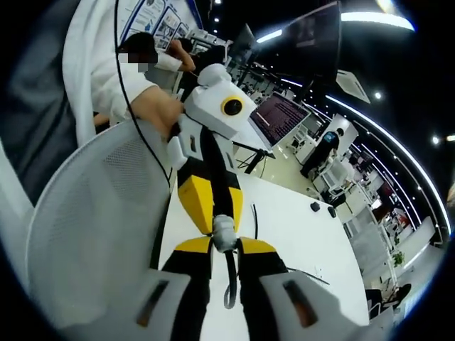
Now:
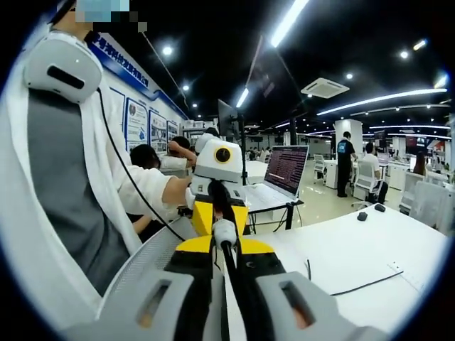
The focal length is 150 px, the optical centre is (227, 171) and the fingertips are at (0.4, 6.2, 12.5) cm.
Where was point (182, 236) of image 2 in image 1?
[146, 137]
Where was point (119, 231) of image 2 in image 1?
[75, 116]
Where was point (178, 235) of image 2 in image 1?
[142, 135]
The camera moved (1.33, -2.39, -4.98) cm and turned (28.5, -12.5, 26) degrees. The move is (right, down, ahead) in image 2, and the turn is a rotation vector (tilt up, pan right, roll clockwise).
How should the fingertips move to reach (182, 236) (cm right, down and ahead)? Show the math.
In image 1: (146, 137)
Lens distortion: too large to triangulate
Depth by eye ≈ 31.5 cm
Right of the camera ≈ -10.5 cm
Down from the camera ≈ 15.0 cm
Offset = (right, down, depth) − fingertips = (-10.5, 15.0, 31.5) − (0.4, 6.2, 12.5) = (-10.9, 8.8, 19.0) cm
Between the fingers? no
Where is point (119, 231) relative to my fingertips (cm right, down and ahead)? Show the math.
In image 1: (75, 116)
Lens distortion: too large to triangulate
Depth by eye ≈ 20.2 cm
Right of the camera ≈ -19.3 cm
Down from the camera ≈ 10.6 cm
Offset = (right, down, depth) − fingertips = (-19.3, 10.6, 20.2) − (0.4, 6.2, 12.5) = (-19.7, 4.4, 7.7) cm
Between the fingers? no
